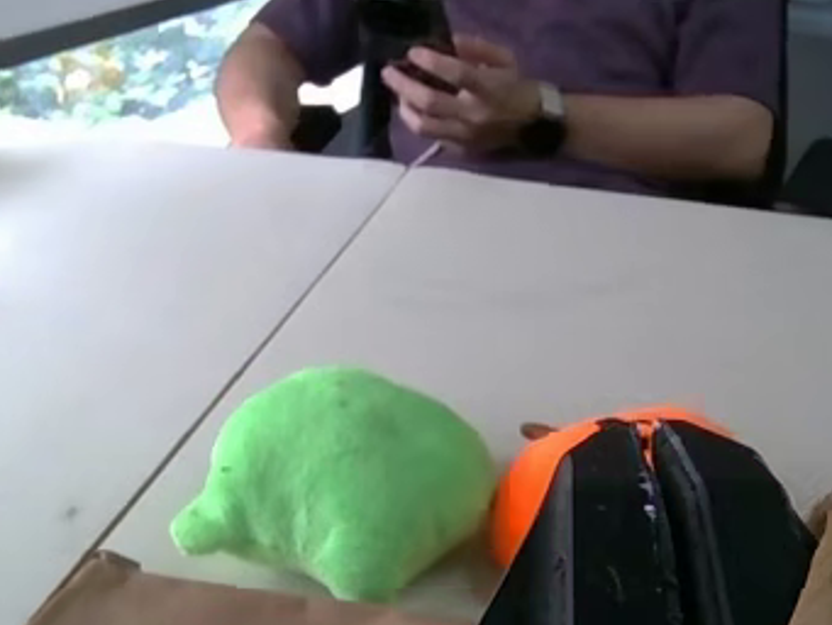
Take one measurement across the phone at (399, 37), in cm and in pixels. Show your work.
Actual size ≈ 8.1 cm
Endpoints: (361, 40), (449, 35)
Apparent size = √((449 − 361)² + (40 − 35)²) = 88 px
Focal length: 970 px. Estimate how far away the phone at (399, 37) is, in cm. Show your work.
Distance from the camera = focal length × actual size / apparent size = 970 × 8.1 / 88 = 89.3 cm
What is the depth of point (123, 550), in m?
0.314
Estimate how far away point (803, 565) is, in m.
0.069
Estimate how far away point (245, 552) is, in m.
0.302
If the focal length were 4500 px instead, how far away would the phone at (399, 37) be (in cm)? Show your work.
Distance from the camera = focal length × actual size / apparent size = 4500 × 8.1 / 88 = 414.2 cm
